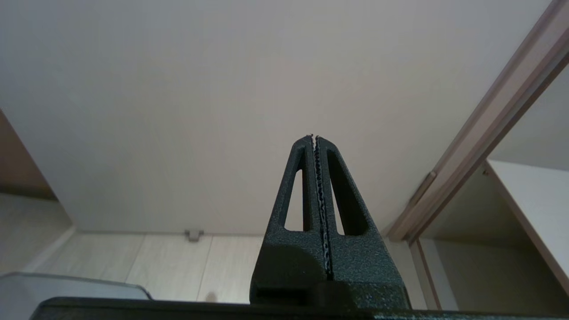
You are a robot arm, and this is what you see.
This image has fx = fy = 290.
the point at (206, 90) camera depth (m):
0.507
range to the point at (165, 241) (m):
0.804
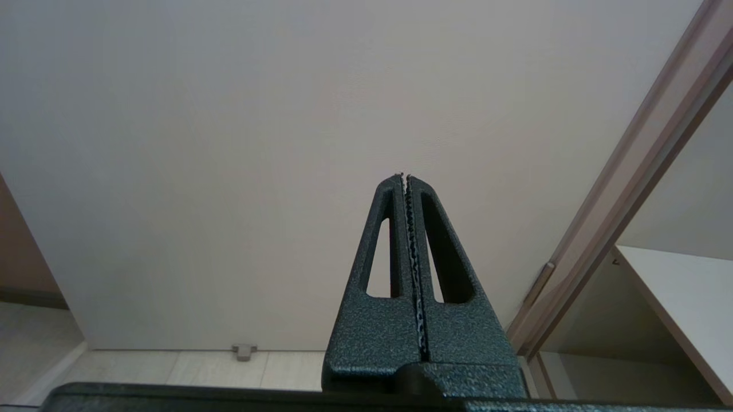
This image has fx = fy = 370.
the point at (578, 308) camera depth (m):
0.738
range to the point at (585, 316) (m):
0.748
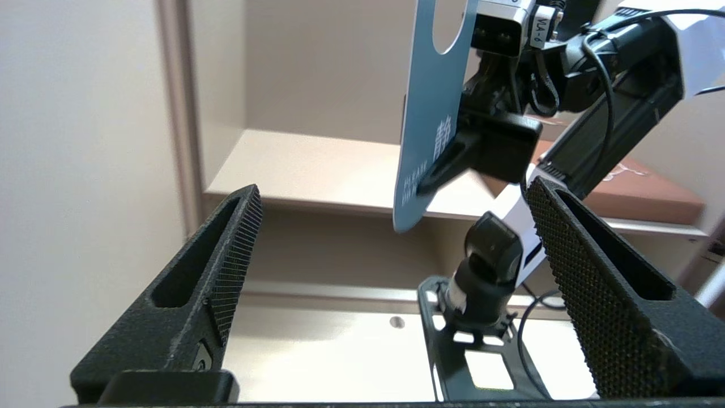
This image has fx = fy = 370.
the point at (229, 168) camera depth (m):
1.075
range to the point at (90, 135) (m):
0.464
